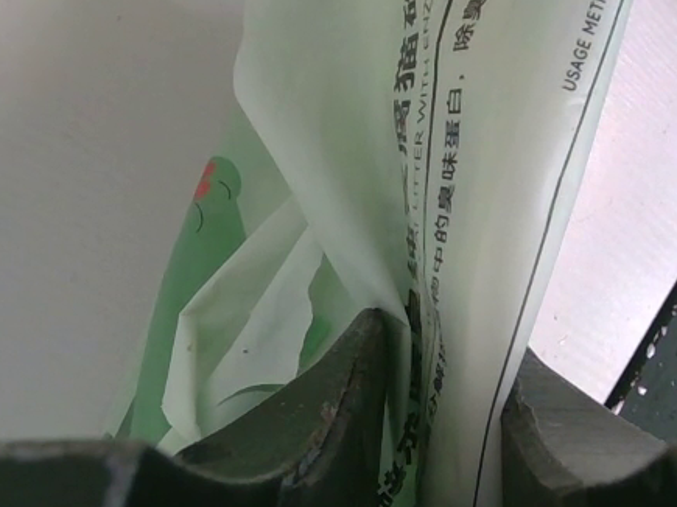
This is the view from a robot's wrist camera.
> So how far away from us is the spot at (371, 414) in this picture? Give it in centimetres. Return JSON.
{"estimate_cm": 10.4}
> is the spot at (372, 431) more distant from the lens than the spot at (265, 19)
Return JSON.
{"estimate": false}
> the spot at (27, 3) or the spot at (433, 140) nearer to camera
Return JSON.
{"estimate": "spot at (433, 140)"}
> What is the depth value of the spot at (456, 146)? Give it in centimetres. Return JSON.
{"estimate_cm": 10.3}
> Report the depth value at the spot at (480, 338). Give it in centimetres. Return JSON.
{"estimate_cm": 9.7}
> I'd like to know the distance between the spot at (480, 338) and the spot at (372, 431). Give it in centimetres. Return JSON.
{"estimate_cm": 2.3}
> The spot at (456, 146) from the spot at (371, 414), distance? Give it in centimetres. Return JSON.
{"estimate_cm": 4.4}
